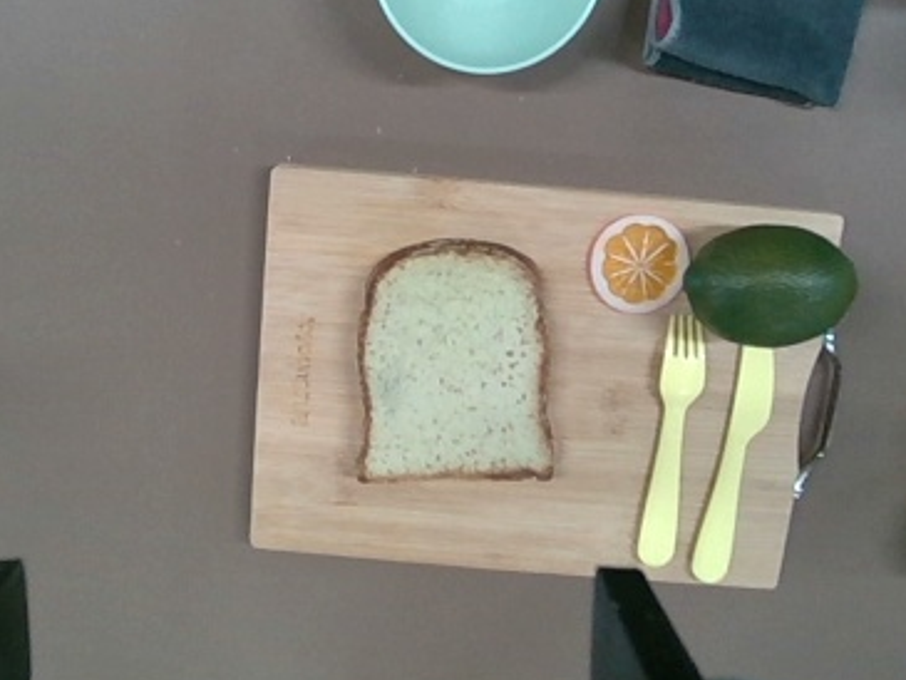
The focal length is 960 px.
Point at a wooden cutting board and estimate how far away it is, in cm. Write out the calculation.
Location: (336, 222)
Edges: (525, 568), (557, 190)
Apparent span = sqrt((557 - 525)^2 + (568 - 190)^2) = 379 px
Actual span ≈ 23.7 cm
Distance = focal length * actual span / apparent span = 960 * 23.7 / 379 = 60.0 cm
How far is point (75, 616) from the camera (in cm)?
62.1
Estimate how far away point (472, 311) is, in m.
0.560
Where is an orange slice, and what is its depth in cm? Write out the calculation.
Location: (639, 254)
Edges: (639, 217), (639, 311)
Apparent span = 311 - 217 = 94 px
Actual span ≈ 5.5 cm
Distance = focal length * actual span / apparent span = 960 * 5.5 / 94 = 56.2 cm
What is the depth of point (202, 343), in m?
0.585
